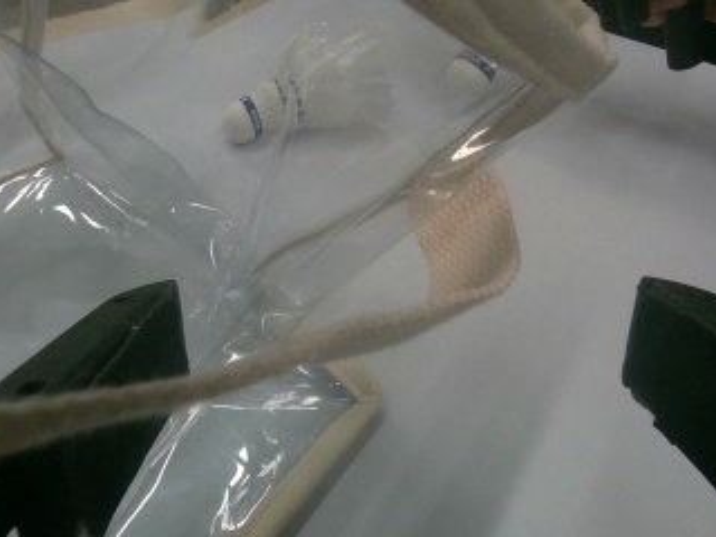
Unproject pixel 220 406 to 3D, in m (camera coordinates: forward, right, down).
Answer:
(0.177, -0.050, 0.050)

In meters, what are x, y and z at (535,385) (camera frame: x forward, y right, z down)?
(0.203, 0.075, 0.049)

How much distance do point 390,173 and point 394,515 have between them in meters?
0.205

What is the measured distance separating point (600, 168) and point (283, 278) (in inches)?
9.36

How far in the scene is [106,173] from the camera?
0.275 m

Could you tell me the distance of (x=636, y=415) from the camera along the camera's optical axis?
0.198 m

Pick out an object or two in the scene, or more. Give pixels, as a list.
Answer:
- strap (540, 34)

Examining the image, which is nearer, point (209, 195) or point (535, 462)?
point (535, 462)

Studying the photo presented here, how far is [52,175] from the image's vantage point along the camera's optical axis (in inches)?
10.54

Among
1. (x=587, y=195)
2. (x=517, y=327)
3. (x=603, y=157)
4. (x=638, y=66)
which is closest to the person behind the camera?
(x=517, y=327)

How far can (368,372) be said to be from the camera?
199 millimetres

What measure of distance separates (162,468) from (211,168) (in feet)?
0.592

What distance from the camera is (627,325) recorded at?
0.232 m

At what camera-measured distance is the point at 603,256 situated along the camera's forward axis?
26.7 cm

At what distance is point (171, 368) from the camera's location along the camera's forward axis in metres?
0.082

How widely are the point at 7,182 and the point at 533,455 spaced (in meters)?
0.290

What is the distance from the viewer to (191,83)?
0.361 meters

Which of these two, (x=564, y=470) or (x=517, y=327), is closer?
(x=564, y=470)
